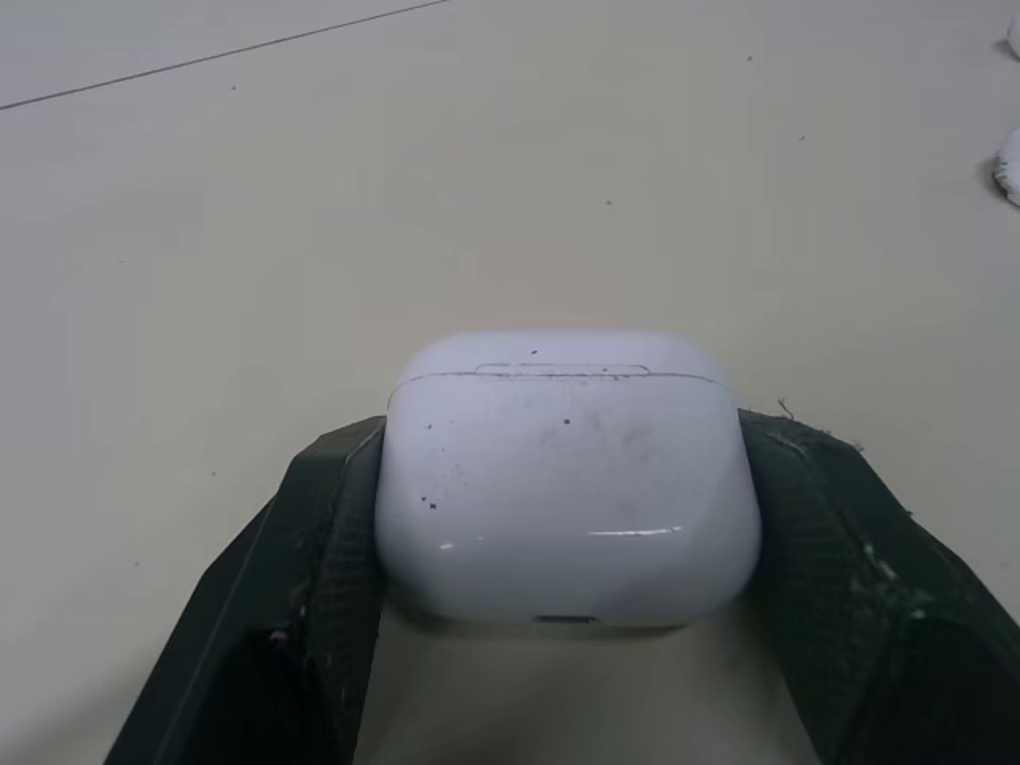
Can I get the width of the white earbud case at pixel column 566, row 472? [mm] A rough figure will do. Reply in plain English.
About 47 millimeters.
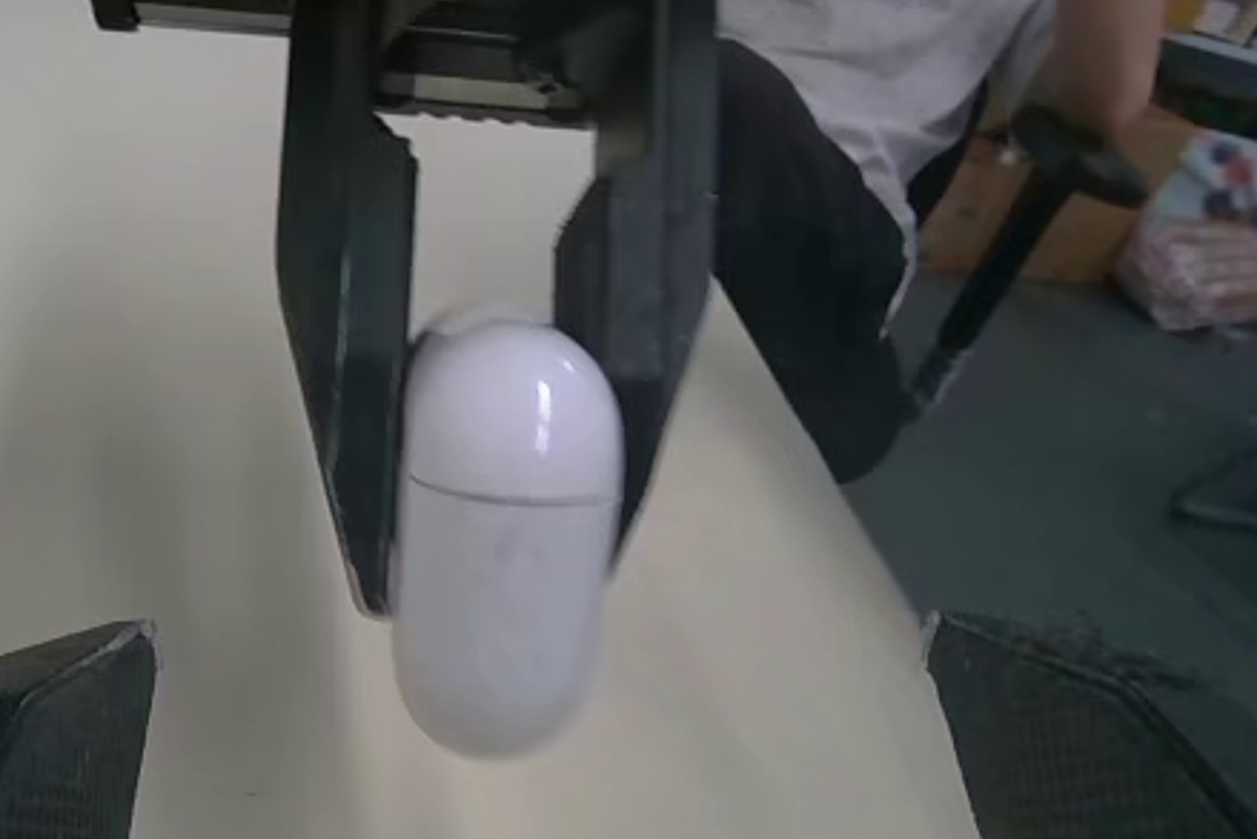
Can I get the width of the case at pixel column 513, row 551? [mm] A rough figure will do. Reply in plain English.
About 19 millimeters.
